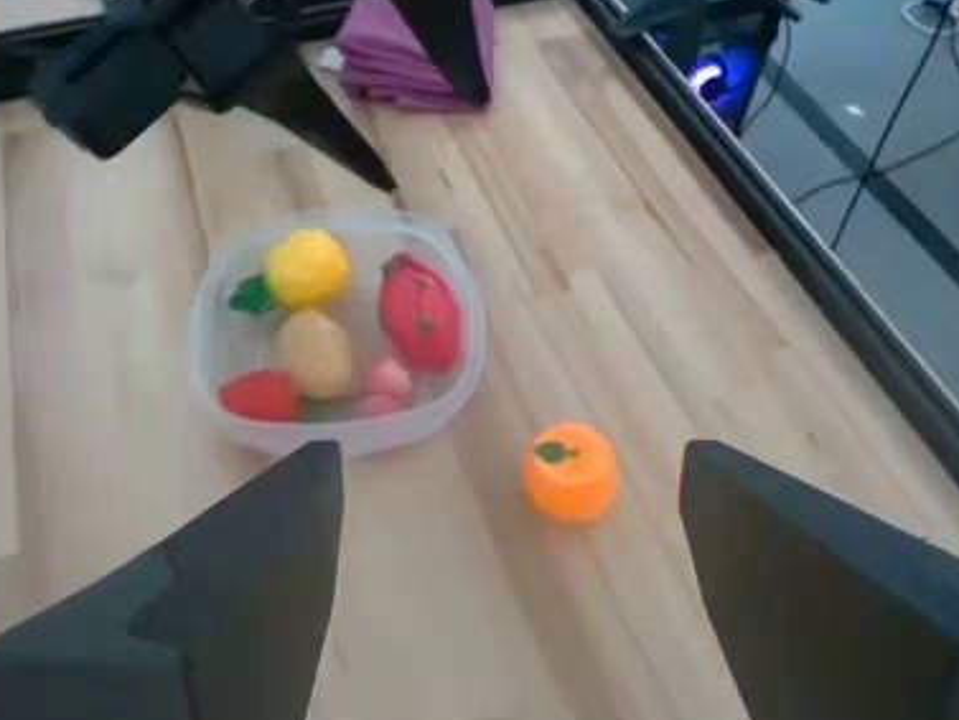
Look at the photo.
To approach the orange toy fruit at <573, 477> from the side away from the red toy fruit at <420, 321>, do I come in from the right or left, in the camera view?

Right.

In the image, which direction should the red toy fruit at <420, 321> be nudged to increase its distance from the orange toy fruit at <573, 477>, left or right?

Left.

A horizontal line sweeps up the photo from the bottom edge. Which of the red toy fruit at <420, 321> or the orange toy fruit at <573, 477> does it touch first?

The orange toy fruit.

